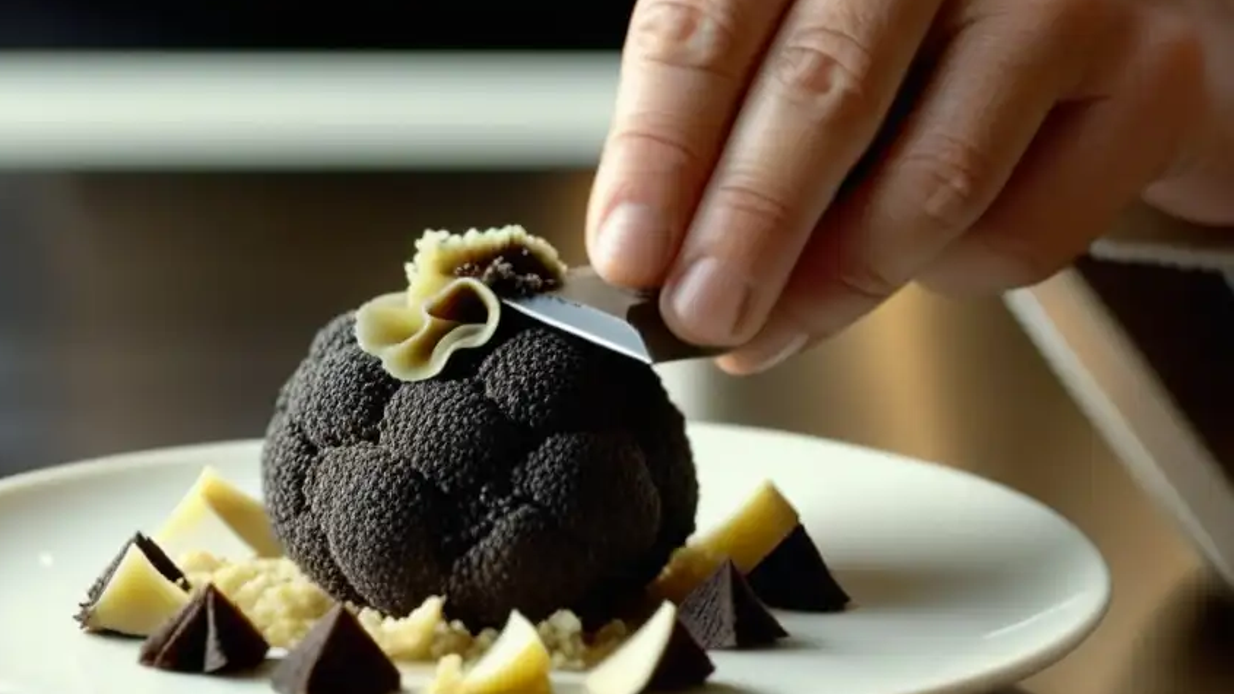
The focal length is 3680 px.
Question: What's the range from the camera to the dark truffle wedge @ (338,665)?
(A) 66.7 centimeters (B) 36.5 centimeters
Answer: A

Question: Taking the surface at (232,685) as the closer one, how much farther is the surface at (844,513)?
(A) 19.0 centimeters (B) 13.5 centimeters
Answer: B

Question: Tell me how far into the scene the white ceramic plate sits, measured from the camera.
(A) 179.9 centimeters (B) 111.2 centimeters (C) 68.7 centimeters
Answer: C

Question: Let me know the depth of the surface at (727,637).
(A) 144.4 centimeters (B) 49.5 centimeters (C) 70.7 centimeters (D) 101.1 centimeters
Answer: C

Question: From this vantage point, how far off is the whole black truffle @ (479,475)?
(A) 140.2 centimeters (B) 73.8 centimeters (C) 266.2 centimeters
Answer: B

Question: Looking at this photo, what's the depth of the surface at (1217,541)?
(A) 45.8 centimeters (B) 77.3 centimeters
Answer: B

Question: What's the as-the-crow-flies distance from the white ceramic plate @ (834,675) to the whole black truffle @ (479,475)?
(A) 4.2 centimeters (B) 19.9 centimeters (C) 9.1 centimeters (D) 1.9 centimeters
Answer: C

